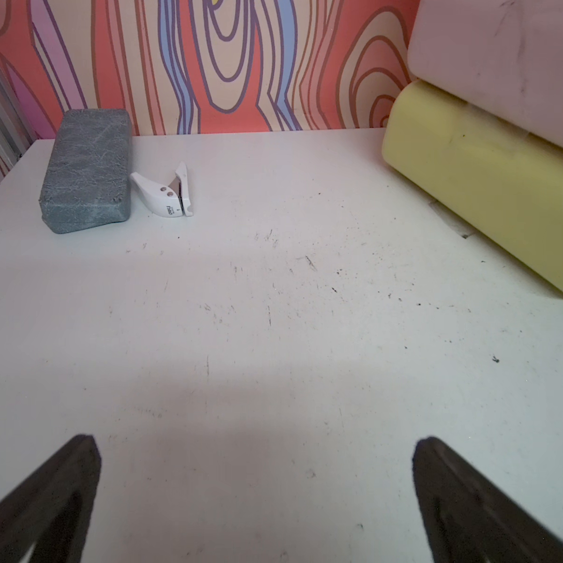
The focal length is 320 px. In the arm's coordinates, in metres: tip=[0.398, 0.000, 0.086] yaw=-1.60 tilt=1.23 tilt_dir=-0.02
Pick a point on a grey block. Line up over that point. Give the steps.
Grey block: pixel (84, 198)
Spot straight below the gripper: (266, 506)
Gap right in the picture: about -0.148 m
Gap up in the picture: about 0.194 m
Picture right, in the arm's axes = (cos(yaw), sin(yaw)) = (cos(-1.60), sin(-1.60)) = (-0.029, -1.000)
Picture up, in the arm's axes = (-sin(yaw), cos(yaw)) = (1.000, -0.029)
Move = gap right * picture right + gap up * picture up = -0.148 * (-0.029, -1.000) + 0.194 * (1.000, -0.029) = (0.198, 0.142) m
New position = tip + move = (0.398, 0.000) + (0.198, 0.142) = (0.596, 0.142) m
Length of the move = sqrt(0.198^2 + 0.142^2) = 0.244 m
Lined up before moving (within 0.02 m)? 0.244 >= 0.02, so no
